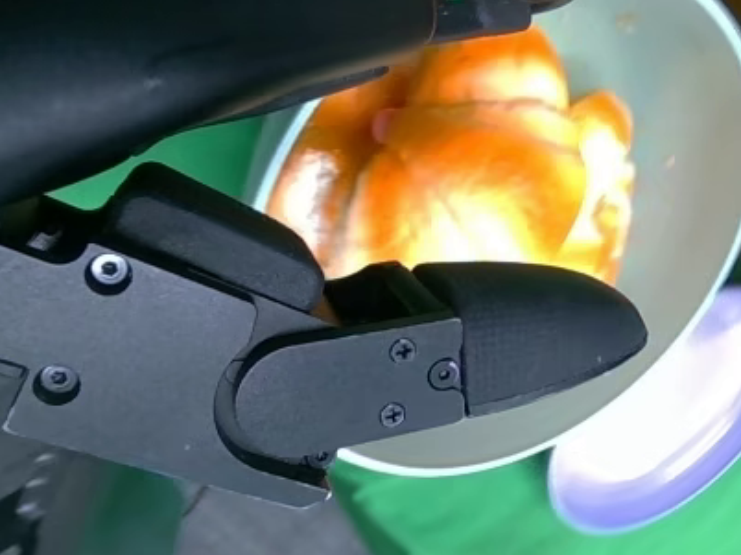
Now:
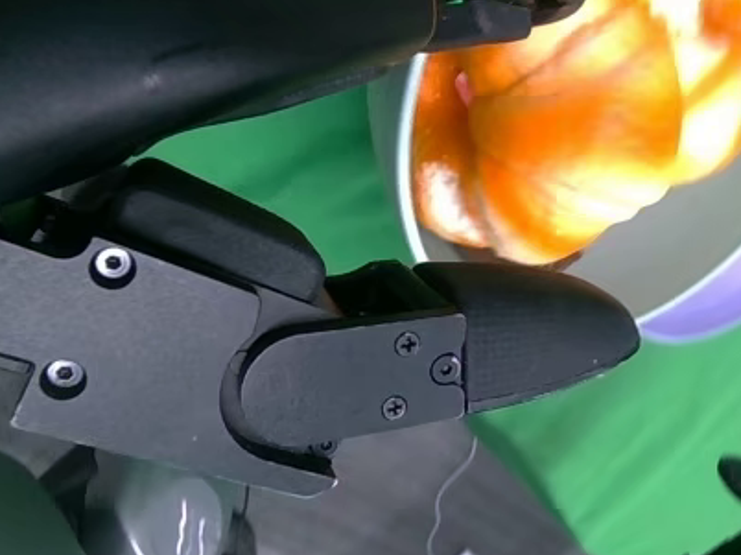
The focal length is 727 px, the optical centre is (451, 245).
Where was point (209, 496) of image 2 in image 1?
out of view
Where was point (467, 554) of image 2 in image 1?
out of view
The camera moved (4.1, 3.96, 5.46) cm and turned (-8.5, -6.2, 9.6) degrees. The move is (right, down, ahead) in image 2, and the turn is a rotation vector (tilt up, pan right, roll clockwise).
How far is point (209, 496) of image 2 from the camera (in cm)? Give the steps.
In image 1: out of view, so can't triangulate
Estimated depth ~ 46.0 cm
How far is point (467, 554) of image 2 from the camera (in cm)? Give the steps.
In image 1: out of view, so can't triangulate
Estimated depth ~ 185.7 cm
